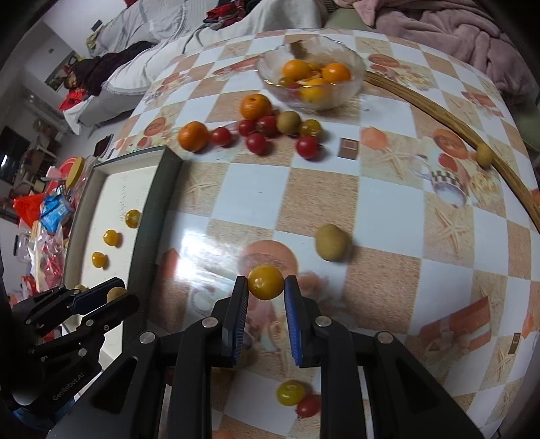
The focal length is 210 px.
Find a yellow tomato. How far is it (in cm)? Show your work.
Location: (266, 282)
Opposite edges: (247, 282), (284, 282)
Size in the image = 284 − 247 = 37 px
Real size ≈ 2.1 cm
Depth = focal length × real size ÷ size in the image = 210 × 2.1 ÷ 37 = 11.9 cm
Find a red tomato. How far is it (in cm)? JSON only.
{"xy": [308, 406], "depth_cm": 11.5}
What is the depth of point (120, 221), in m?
0.24
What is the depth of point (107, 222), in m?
0.25
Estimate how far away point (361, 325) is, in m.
0.14
